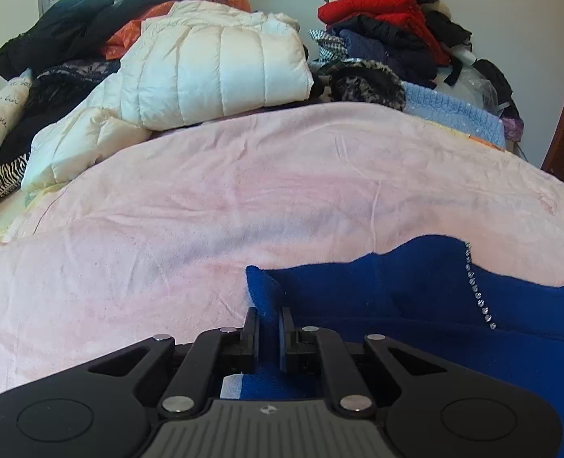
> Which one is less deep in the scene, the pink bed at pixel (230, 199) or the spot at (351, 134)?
The pink bed at pixel (230, 199).
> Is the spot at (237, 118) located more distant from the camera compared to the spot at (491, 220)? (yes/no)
Yes.
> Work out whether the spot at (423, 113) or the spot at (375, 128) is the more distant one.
The spot at (423, 113).
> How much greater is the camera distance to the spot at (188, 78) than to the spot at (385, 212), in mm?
Approximately 109 mm.
